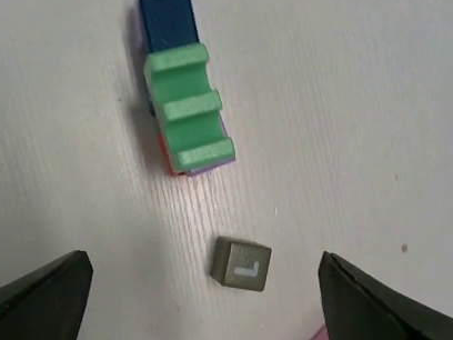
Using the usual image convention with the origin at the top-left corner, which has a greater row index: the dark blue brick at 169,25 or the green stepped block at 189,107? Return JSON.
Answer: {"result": "the green stepped block"}
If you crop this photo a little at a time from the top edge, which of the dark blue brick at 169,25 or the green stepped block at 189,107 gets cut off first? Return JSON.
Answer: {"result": "the dark blue brick"}
